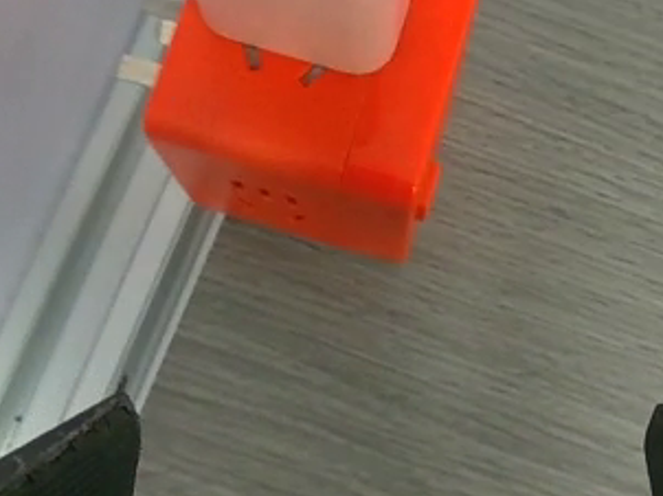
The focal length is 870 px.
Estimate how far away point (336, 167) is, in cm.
17.8
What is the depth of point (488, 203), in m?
0.240
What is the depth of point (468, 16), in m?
0.183
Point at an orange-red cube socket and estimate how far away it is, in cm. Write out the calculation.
Position in the image: (321, 159)
Edge pixels: (169, 45), (447, 111)
Size in pixels = √((447 − 169)² + (111 − 45)²) = 286 px
Physical size ≈ 5.9 cm
Depth = focal length × physical size ÷ size in pixels = 870 × 5.9 ÷ 286 = 17.9 cm
